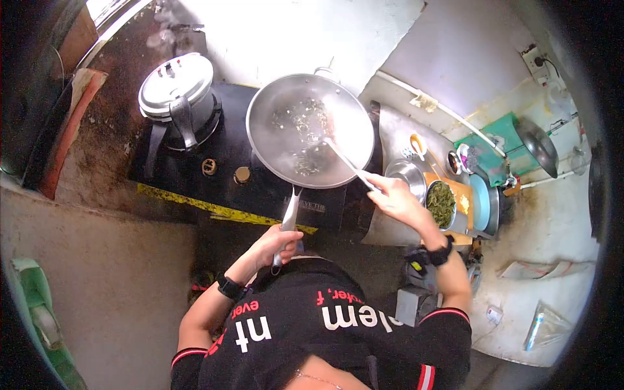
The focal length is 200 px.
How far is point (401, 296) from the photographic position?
1.27 m

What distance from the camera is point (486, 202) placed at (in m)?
0.79

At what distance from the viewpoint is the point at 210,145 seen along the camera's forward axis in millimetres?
590

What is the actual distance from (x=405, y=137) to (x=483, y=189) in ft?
2.42

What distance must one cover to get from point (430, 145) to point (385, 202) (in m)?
0.59

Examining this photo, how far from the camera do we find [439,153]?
2.296 ft

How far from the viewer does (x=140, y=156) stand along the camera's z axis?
0.49 metres

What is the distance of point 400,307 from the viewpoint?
4.138 ft

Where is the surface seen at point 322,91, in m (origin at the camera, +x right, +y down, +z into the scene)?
(0.073, -0.319, 0.563)

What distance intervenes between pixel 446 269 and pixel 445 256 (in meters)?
0.03

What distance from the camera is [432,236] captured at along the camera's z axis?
0.28 meters

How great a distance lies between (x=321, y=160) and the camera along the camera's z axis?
576mm

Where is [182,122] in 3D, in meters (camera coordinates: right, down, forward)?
(-0.251, -0.152, 0.357)

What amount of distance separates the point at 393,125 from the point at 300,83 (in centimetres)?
38.6

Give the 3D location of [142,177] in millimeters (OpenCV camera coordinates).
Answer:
(-524, -54, 514)

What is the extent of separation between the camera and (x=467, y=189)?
0.68 meters
